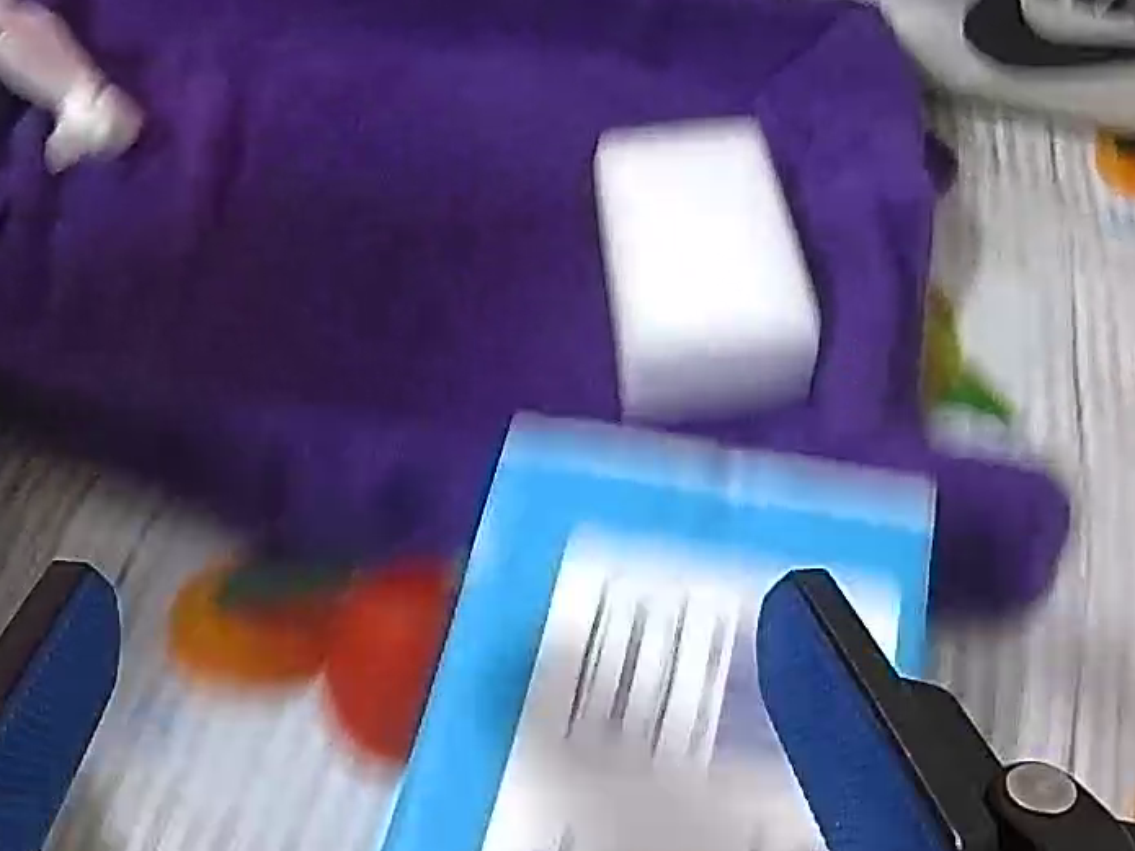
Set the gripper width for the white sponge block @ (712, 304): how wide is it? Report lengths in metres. 0.052m, roughly.
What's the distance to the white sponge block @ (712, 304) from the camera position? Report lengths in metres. 0.245m, roughly.
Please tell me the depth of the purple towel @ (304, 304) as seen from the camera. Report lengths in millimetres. Somewhere near 301mm.
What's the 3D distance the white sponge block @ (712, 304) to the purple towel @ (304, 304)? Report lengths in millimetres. About 122mm apart.
